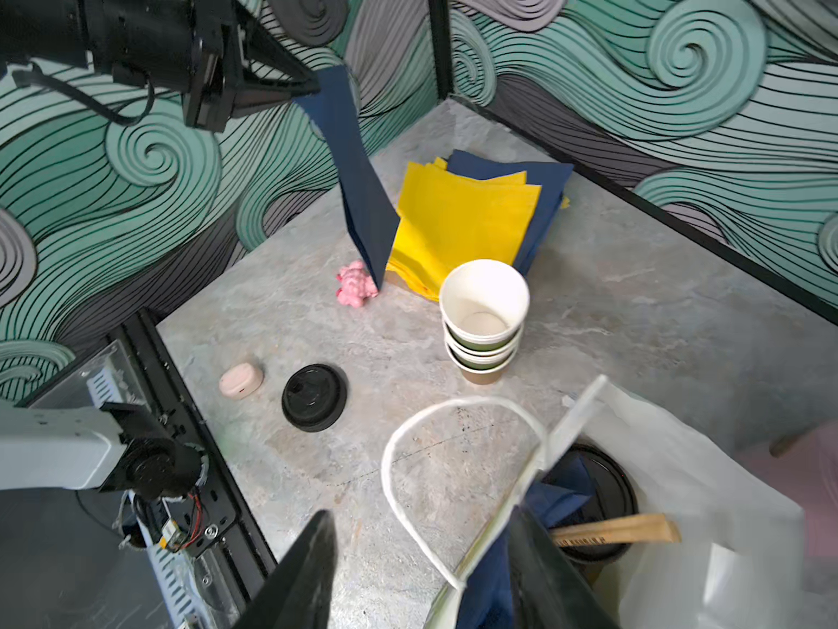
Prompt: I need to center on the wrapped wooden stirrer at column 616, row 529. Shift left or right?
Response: Right

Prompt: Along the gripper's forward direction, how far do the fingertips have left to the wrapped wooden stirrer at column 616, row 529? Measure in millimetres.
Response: 89 millimetres

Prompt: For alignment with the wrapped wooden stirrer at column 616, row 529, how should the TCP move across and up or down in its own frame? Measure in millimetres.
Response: 127 millimetres to the right; 128 millimetres down

